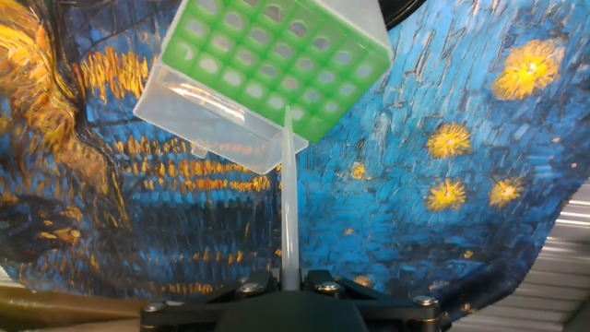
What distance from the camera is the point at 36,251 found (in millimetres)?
659

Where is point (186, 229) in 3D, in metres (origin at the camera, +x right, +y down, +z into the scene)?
(-0.165, 0.099, 0.620)

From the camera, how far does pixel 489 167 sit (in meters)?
0.50

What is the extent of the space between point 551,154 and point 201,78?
41.1 cm

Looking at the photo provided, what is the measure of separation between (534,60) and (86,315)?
1.15m

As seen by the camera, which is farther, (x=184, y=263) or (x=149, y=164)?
(x=184, y=263)

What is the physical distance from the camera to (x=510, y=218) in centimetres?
56.1

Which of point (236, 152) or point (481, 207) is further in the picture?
point (481, 207)

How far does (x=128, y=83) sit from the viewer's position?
439 mm

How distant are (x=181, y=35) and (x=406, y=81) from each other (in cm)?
24.7

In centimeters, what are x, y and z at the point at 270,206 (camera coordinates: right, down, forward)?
(-3.7, 6.0, 57.2)

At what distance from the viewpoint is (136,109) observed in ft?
1.13

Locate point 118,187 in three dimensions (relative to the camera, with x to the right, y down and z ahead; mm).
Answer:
(-240, 34, 561)

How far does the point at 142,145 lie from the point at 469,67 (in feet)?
1.22

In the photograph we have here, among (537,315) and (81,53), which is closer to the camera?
(81,53)

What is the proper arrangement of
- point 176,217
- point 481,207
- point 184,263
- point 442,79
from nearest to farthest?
1. point 442,79
2. point 481,207
3. point 176,217
4. point 184,263

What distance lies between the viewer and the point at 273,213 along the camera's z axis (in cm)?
58.4

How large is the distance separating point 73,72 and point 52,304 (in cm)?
86.8

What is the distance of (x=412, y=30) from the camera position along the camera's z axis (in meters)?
0.38

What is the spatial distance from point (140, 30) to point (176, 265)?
42.3 cm

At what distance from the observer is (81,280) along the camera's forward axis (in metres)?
0.73

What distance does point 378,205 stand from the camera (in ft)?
1.83

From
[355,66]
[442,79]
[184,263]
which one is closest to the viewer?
[355,66]
